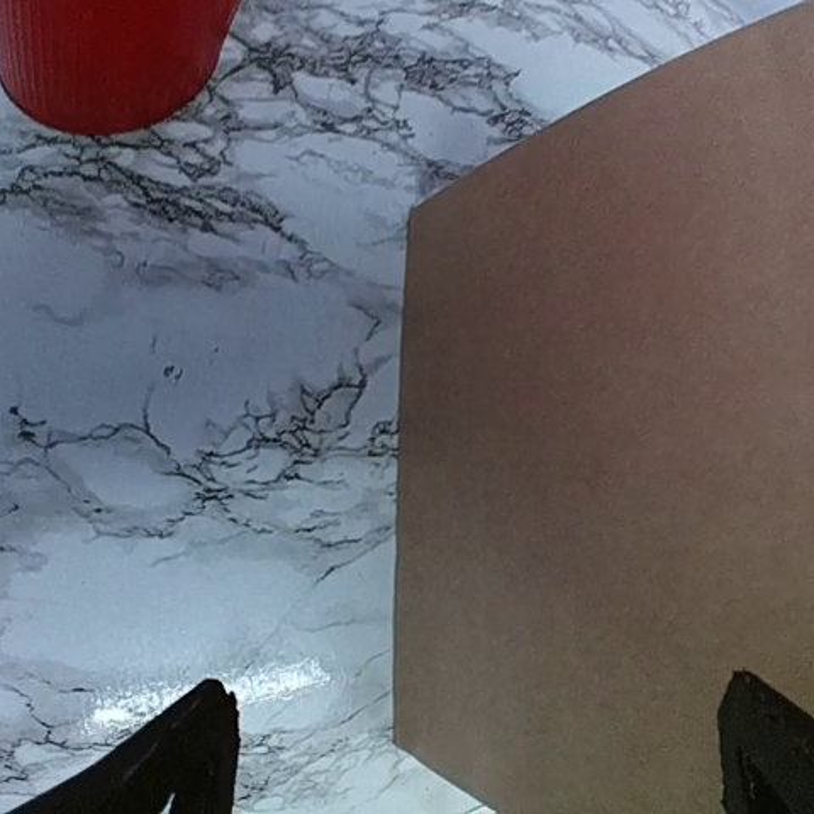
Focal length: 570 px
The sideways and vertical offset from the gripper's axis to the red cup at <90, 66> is 13 cm left and 14 cm up.
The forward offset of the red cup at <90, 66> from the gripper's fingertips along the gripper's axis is 12 cm.
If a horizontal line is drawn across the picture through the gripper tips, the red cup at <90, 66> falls above it.
